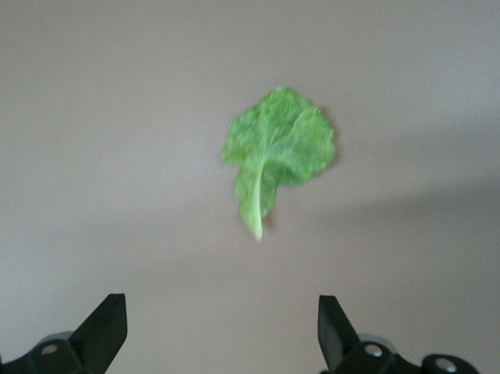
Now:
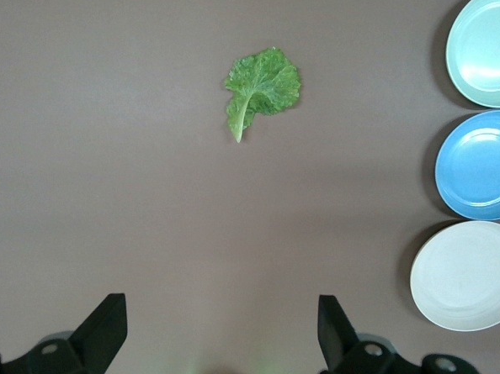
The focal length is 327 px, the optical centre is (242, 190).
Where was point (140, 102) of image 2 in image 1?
[124, 208]
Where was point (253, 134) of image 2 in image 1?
[281, 216]
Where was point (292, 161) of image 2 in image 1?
[351, 247]
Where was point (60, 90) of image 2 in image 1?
[36, 213]
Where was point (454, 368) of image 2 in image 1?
on the gripper
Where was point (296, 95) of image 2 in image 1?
[331, 148]
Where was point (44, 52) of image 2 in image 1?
[11, 174]
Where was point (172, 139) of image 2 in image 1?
[173, 248]
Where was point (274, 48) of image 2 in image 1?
[280, 88]
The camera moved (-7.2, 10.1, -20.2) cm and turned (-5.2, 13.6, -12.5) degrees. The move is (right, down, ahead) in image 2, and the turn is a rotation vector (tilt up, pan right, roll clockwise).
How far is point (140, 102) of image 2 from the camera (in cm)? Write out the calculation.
Same point in image 1: (124, 208)
Lens distortion: small
Without the rotation = (124, 208) rotated by (5.2, -13.6, 12.5) degrees = (28, 140)
Shift in x = 28 − 140 = -112 px
Pixels from centre = 28 − 242 = -214 px
Depth = (focal length × move right − pixels from centre × move ahead) ÷ shift = (327 × (-7.2) − (-214) × (-20.2)) ÷ (-112) = (-2354.4 − 4322.8) ÷ (-112) = -6677.2 ÷ (-112) = 59.6 cm
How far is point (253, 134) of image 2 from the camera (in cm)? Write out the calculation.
Same point in image 1: (281, 216)
Lens distortion: small
Without the rotation = (281, 216) rotated by (5.2, -13.6, 12.5) degrees = (200, 186)
Shift in x = 200 − 253 = -53 px
Pixels from centre = 200 − 242 = -42 px
Depth = (focal length × move right − pixels from centre × move ahead) ÷ shift = (327 × (-7.2) − (-42) × (-20.2)) ÷ (-53) = (-2354.4 − 848.4) ÷ (-53) = -3202.8 ÷ (-53) = 60.4 cm
